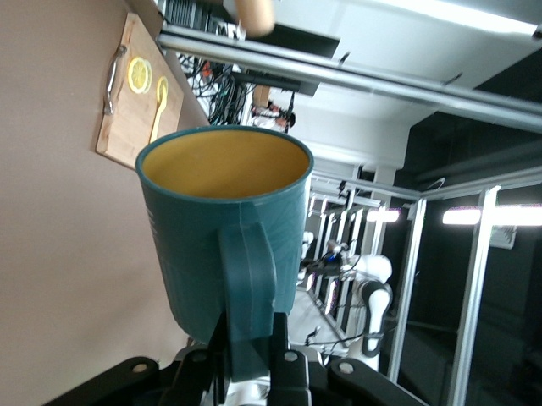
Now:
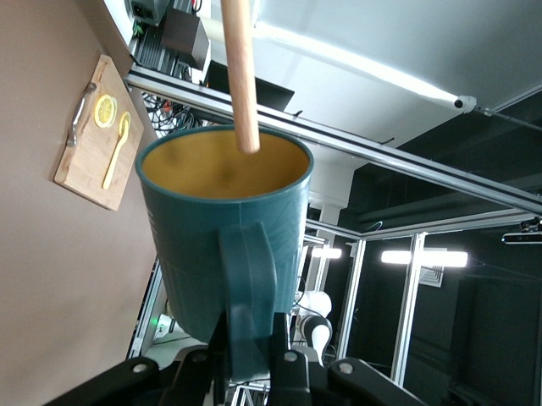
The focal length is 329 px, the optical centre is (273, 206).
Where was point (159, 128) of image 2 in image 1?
[201, 94]
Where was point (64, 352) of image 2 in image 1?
[130, 316]
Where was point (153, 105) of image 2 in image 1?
[192, 69]
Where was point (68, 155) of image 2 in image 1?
[106, 124]
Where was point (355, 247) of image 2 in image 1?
[413, 208]
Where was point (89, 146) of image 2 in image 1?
[127, 114]
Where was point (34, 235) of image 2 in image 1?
[84, 206]
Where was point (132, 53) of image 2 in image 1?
[162, 11]
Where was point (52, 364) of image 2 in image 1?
[120, 326]
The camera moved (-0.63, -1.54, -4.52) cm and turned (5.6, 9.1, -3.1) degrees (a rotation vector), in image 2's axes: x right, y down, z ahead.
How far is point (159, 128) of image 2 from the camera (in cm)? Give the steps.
In image 1: (201, 94)
Lens distortion: small
Without the rotation = (201, 94) rotated by (-5.6, -9.1, 3.1) degrees = (152, 119)
Parallax in y = 119 - 128 = -9 px, too small to triangulate
Depth by eye ≈ 108.8 cm
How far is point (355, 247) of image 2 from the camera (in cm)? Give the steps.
In image 1: (413, 208)
Lens distortion: small
Without the rotation = (413, 208) rotated by (-5.6, -9.1, 3.1) degrees = (354, 245)
Parallax in y = 245 - 247 = -2 px, too small to triangulate
Depth by eye ≈ 186.3 cm
